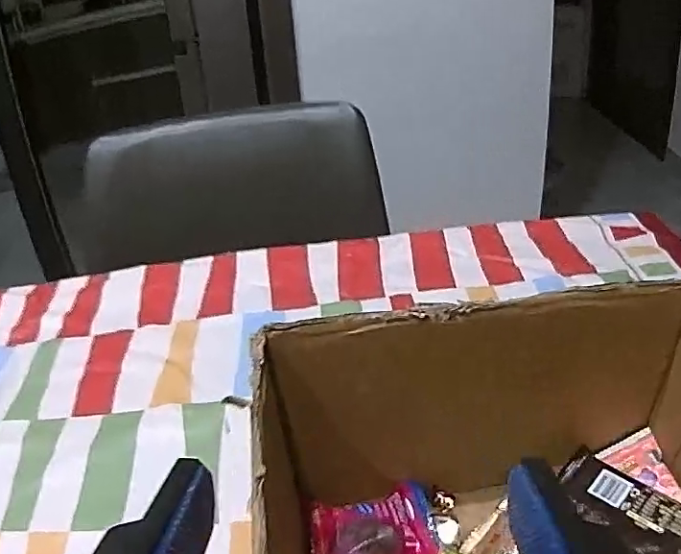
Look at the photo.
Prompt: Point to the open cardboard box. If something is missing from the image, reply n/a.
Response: (464, 368)

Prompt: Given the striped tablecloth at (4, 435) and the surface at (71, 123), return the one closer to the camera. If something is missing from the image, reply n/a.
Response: The striped tablecloth at (4, 435)

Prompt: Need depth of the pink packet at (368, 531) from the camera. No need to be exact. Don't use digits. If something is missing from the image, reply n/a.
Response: Thirty centimetres

